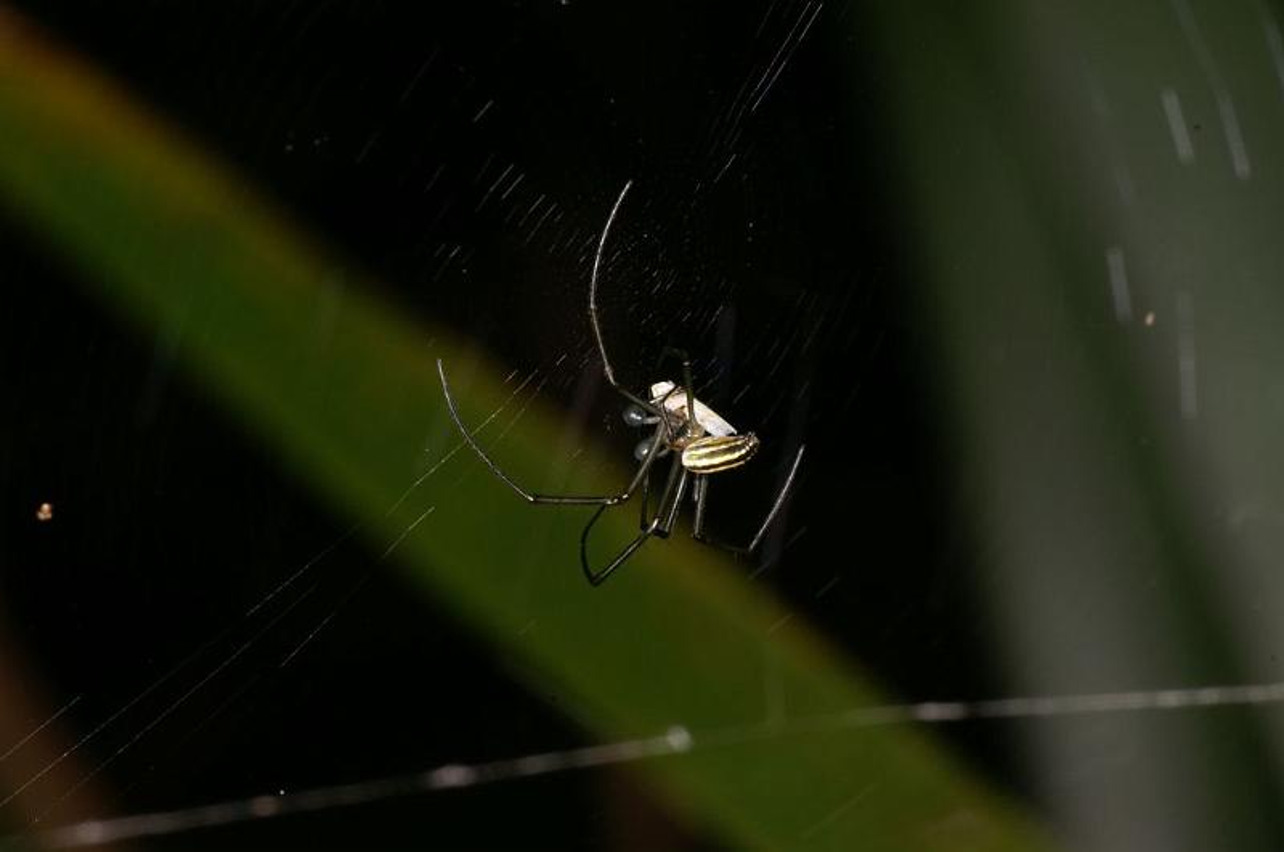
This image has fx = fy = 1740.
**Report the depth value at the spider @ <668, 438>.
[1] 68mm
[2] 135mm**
2

